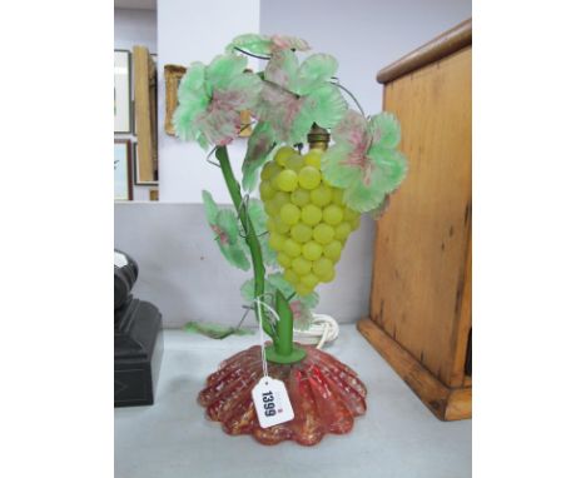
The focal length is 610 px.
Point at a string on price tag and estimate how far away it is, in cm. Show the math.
Position in the image: (269, 387)
Opposite edges: (258, 298), (273, 426)
Span in pixels = √((273 − 258)² + (426 − 298)²) = 129 px
Physical span ≈ 12.0 cm
Depth = focal length × physical span / span in pixels = 610 × 12.0 / 129 = 56.7 cm
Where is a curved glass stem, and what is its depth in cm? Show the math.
Position in the image: (258, 267)
Opposite edges: (221, 147), (291, 362)
Span in pixels = √((291 − 221)² + (362 − 147)²) = 226 px
Physical span ≈ 23.1 cm
Depth = focal length × physical span / span in pixels = 610 × 23.1 / 226 = 62.3 cm
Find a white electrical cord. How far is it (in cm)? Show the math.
Position in the image: (318, 332)
Opposite edges: (294, 339), (337, 324)
Span in pixels = √((337 − 294)² + (339 − 324)²) = 46 px
Physical span ≈ 5.9 cm
Depth = focal length × physical span / span in pixels = 610 × 5.9 / 46 = 78.2 cm
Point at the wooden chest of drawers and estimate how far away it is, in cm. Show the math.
Position in the image: (430, 227)
Opposite edges: (426, 403), (441, 35)
Span in pixels = √((441 − 426)² + (403 − 35)²) = 368 px
Physical span ≈ 40.6 cm
Depth = focal length × physical span / span in pixels = 610 × 40.6 / 368 = 67.3 cm
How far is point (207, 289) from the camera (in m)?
0.841
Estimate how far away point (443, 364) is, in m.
0.643
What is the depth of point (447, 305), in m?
0.641
